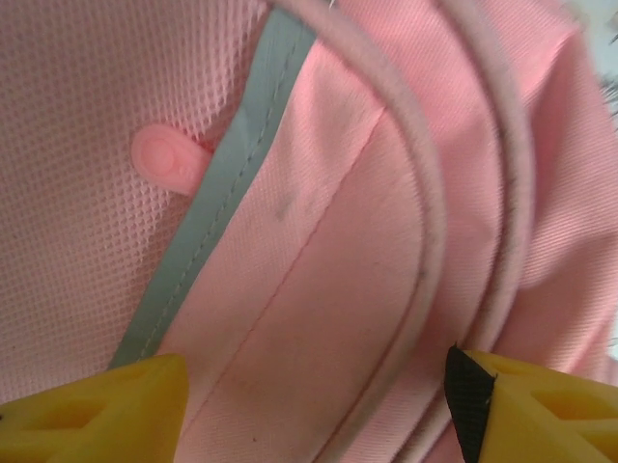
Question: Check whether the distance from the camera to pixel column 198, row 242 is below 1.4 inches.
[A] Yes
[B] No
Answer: B

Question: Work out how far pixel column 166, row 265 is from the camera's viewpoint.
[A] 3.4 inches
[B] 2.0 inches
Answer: A

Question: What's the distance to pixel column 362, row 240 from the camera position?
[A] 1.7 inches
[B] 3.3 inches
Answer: B

